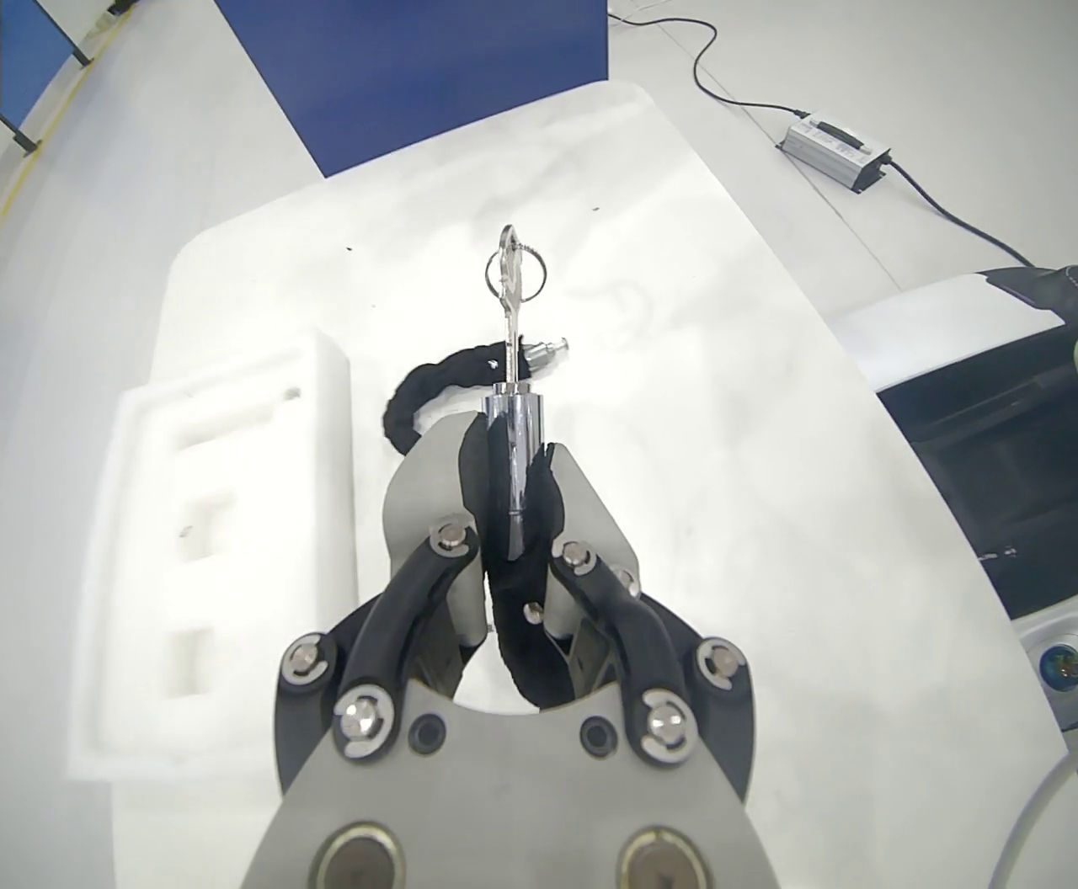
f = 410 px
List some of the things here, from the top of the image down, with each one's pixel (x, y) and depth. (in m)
blue panel: [358, 81]; 0.450 m
silver power adapter: [856, 161]; 0.998 m
white foam tray: [222, 534]; 0.284 m

